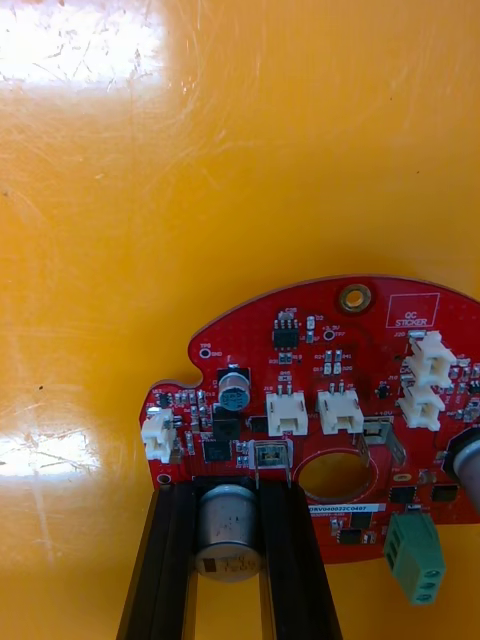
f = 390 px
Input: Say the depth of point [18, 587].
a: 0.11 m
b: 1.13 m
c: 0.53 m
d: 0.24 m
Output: a
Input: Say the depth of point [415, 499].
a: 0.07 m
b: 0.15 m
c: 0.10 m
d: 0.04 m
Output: c
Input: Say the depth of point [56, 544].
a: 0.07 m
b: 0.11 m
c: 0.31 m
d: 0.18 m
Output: b
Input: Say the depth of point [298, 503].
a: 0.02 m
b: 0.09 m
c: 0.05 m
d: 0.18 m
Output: b
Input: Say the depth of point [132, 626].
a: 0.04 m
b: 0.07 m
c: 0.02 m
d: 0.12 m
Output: b
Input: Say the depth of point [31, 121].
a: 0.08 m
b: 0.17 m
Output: a
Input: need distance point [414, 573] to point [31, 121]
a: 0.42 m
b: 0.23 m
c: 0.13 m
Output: c
